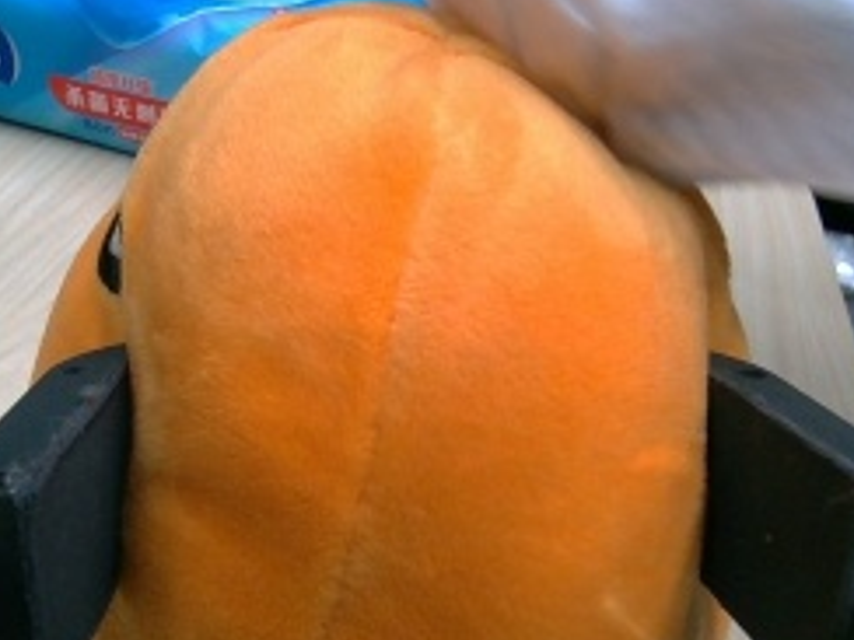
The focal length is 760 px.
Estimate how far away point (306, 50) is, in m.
0.079
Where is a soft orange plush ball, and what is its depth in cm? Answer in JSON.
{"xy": [421, 295], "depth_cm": 7.1}
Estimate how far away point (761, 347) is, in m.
0.260
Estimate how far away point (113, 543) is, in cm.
8.1
